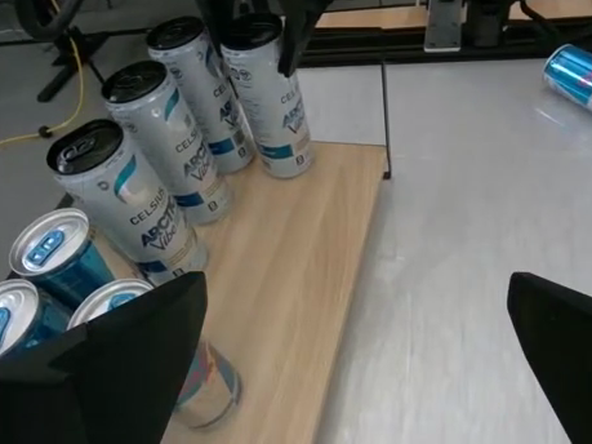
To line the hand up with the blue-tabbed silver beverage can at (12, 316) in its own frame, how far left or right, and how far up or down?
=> left by 17.8 centimetres, then down by 7.5 centimetres
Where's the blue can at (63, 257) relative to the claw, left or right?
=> left
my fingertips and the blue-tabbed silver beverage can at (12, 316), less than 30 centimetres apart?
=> yes
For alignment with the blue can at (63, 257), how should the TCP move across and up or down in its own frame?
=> left by 16.1 centimetres, then down by 5.2 centimetres
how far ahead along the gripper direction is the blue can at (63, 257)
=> roughly 12.7 centimetres
